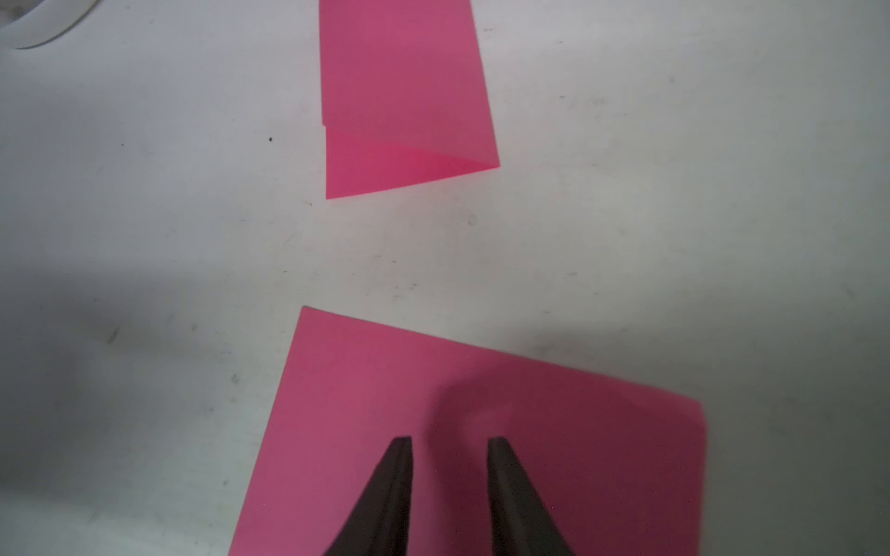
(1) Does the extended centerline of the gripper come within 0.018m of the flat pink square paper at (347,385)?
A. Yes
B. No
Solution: B.
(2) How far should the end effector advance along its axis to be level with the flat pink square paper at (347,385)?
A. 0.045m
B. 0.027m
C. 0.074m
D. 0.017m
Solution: B.
